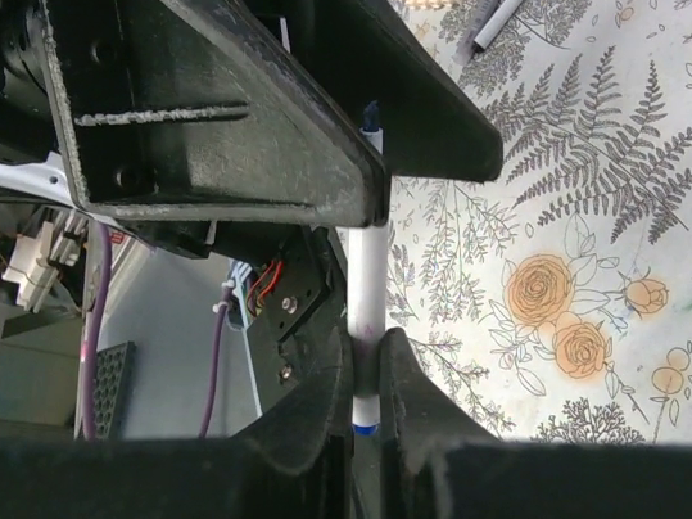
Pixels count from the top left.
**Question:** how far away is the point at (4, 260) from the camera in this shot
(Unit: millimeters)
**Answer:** 1346 mm.

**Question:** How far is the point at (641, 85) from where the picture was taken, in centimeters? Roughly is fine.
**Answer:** 28 cm.

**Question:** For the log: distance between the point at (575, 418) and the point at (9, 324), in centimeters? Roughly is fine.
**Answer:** 296 cm.

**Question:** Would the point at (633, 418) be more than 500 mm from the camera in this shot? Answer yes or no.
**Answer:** No.

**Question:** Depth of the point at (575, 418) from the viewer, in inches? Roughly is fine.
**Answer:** 10 in.

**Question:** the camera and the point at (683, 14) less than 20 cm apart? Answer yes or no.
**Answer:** No.

